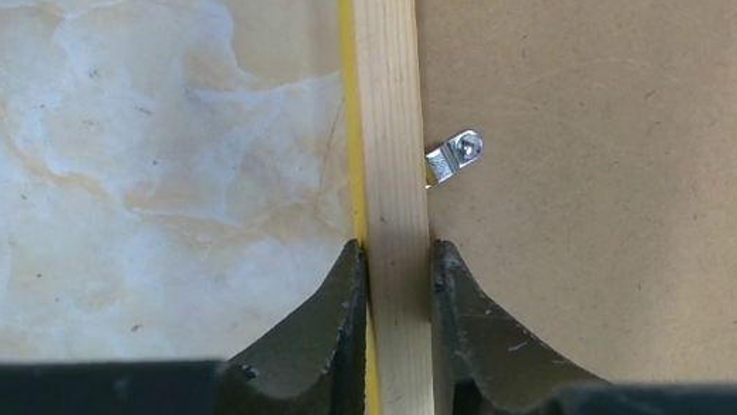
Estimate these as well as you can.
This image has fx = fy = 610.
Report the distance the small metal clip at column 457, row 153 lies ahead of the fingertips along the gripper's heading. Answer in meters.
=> 0.025 meters
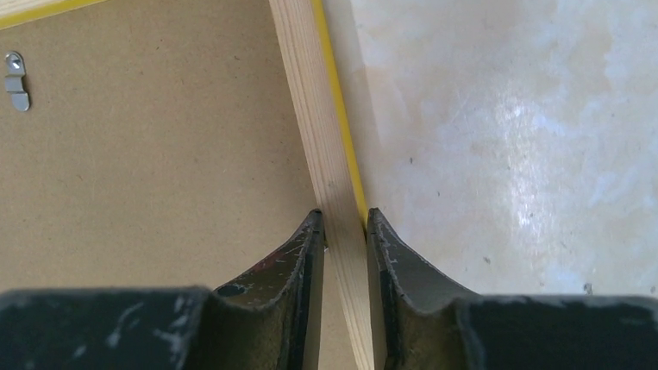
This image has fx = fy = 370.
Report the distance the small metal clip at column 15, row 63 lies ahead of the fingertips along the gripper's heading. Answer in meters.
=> 0.051 meters
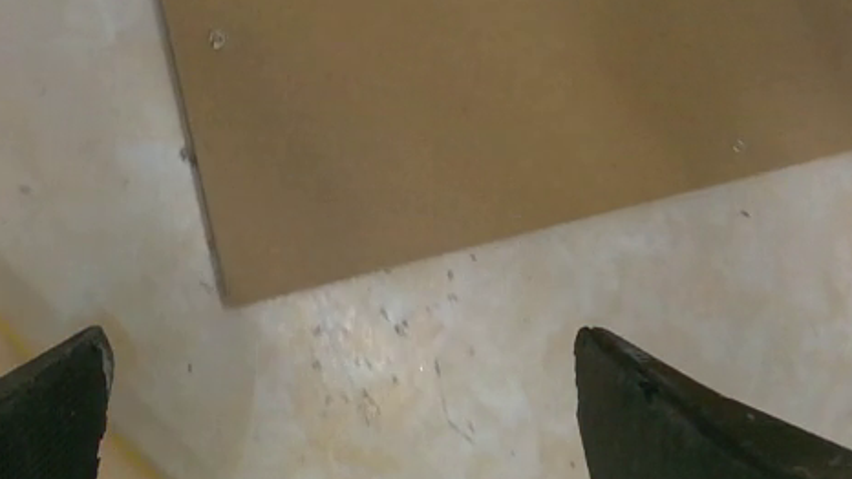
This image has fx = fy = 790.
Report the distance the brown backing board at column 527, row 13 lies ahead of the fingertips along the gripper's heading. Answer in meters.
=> 0.150 meters
